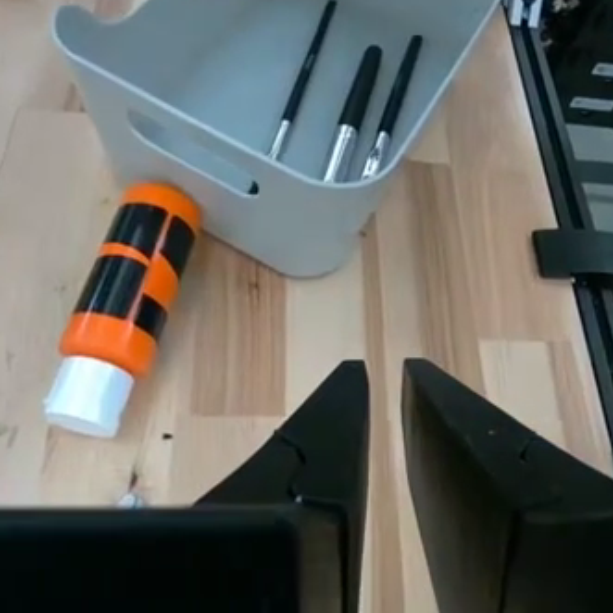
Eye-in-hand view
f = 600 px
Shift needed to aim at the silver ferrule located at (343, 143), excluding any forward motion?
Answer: 0.008 m to the left, 0.019 m up
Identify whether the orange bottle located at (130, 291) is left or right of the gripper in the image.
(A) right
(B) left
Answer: (B)
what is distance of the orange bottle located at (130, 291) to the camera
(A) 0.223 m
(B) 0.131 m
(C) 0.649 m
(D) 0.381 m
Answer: (A)
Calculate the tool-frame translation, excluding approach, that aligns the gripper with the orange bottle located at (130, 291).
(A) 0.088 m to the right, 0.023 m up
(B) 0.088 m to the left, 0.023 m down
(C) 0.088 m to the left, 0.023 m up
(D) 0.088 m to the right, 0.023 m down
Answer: (B)
